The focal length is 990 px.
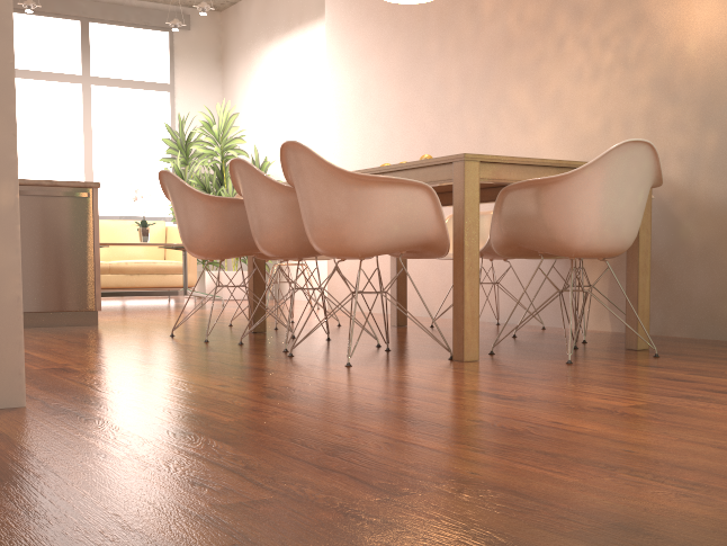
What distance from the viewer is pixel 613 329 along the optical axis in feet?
18.2

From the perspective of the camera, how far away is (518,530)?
4.64 feet

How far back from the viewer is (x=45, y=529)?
1445mm

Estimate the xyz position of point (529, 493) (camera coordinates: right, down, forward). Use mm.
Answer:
(279, 371, 1644)

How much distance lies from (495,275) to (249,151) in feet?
18.8

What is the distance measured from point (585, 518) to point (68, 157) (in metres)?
10.6

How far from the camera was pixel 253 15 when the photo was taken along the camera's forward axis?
37.4 ft

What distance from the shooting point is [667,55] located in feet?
17.1

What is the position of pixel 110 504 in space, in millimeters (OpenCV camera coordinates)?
(-408, 374, 1593)

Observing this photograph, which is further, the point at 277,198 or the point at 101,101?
the point at 101,101

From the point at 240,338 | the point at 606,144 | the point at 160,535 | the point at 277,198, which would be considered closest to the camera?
the point at 160,535

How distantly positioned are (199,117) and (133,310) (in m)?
4.26

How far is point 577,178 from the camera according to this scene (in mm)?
3826

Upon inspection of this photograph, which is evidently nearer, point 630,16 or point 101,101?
point 630,16

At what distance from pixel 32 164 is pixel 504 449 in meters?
10.00

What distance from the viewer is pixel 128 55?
11.7m

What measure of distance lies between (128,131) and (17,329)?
30.5 ft

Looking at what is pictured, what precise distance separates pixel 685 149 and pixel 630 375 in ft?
6.95

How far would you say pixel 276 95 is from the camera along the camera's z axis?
10943mm

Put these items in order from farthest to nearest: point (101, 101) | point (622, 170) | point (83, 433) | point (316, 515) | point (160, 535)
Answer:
point (101, 101), point (622, 170), point (83, 433), point (316, 515), point (160, 535)

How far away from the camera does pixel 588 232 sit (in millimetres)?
3878

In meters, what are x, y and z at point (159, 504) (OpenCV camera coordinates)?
(-0.33, 0.37, 1.59)

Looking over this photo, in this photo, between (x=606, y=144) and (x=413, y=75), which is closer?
(x=606, y=144)
